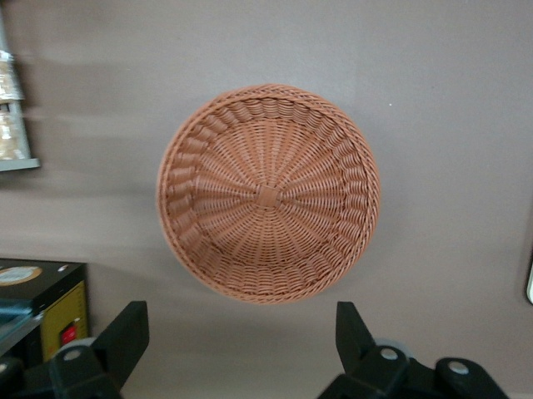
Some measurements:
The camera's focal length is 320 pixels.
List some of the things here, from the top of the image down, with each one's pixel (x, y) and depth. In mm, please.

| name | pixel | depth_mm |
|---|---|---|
| gray metal rack | [14, 107] | 421 |
| clear plastic package | [9, 133] | 416 |
| round wicker basket | [269, 193] | 461 |
| black and yellow box | [43, 304] | 400 |

